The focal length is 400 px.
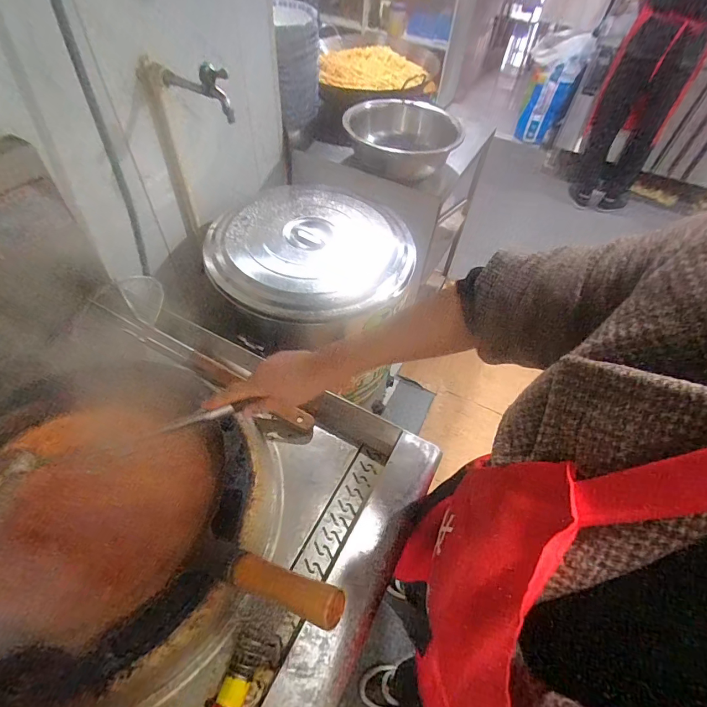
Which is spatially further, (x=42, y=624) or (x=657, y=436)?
(x=42, y=624)

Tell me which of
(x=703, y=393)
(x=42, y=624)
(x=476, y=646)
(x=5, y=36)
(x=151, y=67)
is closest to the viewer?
(x=703, y=393)

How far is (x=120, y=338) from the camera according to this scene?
2.398ft

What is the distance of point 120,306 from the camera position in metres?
0.750

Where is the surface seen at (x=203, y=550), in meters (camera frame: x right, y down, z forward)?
(-0.201, 0.264, 0.536)

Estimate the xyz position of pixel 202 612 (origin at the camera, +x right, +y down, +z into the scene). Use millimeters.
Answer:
(-198, 338, 522)

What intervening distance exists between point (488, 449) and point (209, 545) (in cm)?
135.3

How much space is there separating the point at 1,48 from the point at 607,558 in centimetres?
97.0

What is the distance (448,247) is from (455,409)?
757 mm

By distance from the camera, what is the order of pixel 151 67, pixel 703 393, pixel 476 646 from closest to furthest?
pixel 703 393, pixel 476 646, pixel 151 67

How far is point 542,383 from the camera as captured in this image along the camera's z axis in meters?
0.267

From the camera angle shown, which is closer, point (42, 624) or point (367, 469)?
point (42, 624)

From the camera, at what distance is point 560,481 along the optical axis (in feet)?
0.778

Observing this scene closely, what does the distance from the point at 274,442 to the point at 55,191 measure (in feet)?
1.942

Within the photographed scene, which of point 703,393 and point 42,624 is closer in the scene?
point 703,393

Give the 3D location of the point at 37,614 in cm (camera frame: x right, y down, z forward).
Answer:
(-36.7, 30.4, 46.3)

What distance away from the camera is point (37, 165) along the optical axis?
26.58 inches

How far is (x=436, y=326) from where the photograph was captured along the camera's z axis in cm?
44.4

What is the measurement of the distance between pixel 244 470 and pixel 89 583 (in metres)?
0.224

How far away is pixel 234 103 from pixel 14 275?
733 mm

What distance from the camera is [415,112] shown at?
140.0 cm

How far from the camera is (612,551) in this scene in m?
0.203

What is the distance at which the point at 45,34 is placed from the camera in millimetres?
625
